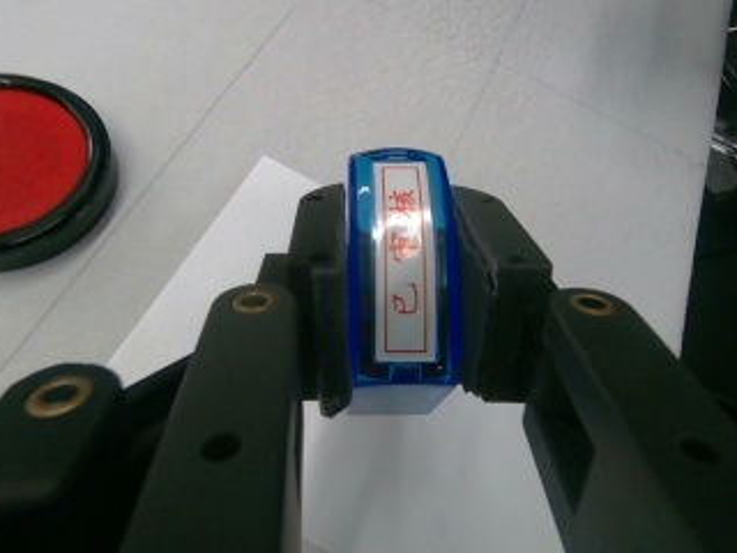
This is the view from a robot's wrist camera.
camera depth of the spot at column 512, row 344: 4 inches.
real distance the spot at column 526, row 47 to the spot at column 125, row 256: 8 inches.
the spot at column 307, row 51 depth value: 8 inches.
shallower of the spot at column 392, row 160 and the spot at column 526, row 47: The spot at column 392, row 160.
the spot at column 468, row 102 distance from the spot at column 477, row 381: 6 inches.
distance camera to the spot at column 468, row 102: 8 inches.
distance from camera to the spot at column 125, row 256: 6 inches.
sensor-to-spot at column 477, row 381 distance: 4 inches.
